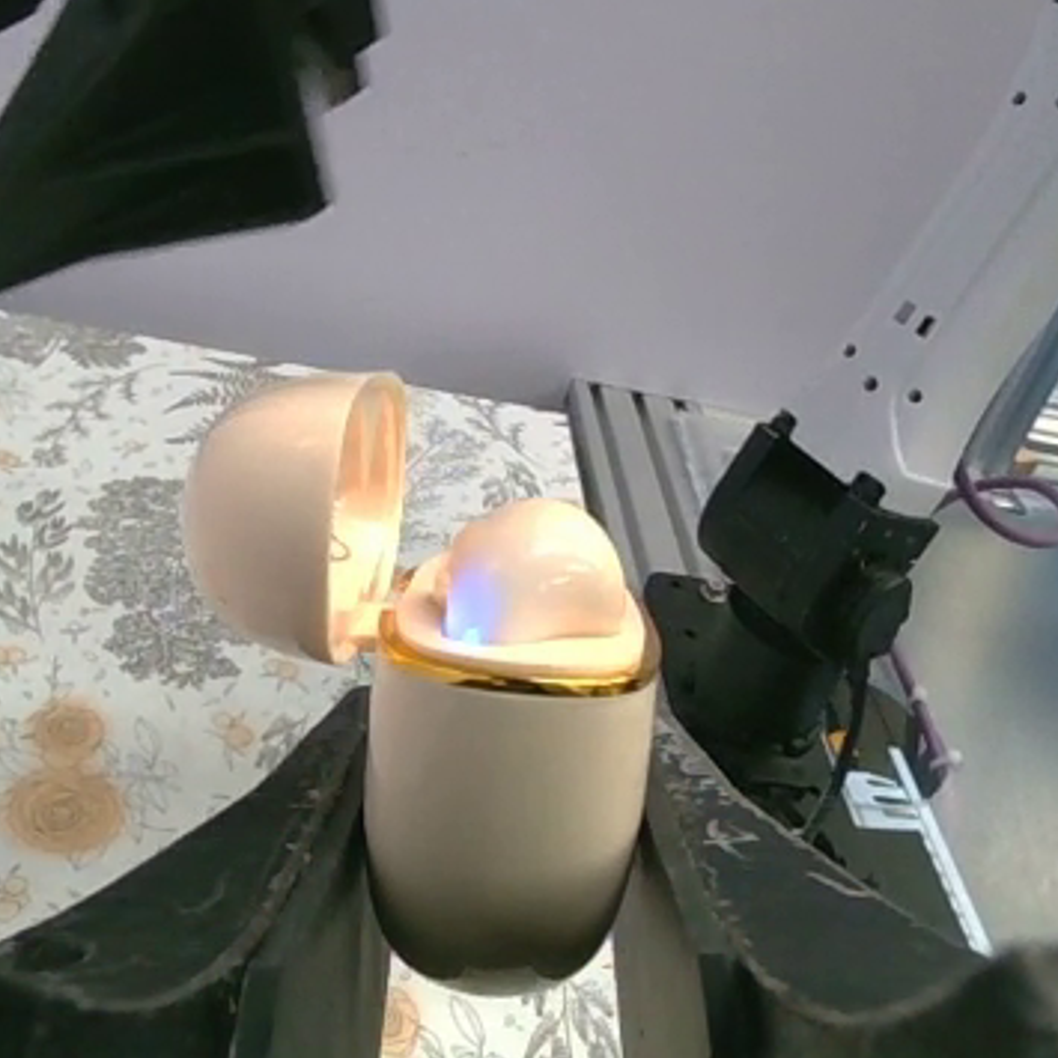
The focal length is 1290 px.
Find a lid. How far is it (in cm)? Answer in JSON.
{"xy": [296, 478], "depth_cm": 9.3}
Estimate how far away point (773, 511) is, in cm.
52.6
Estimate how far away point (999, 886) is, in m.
0.57
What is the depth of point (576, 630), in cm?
9.6
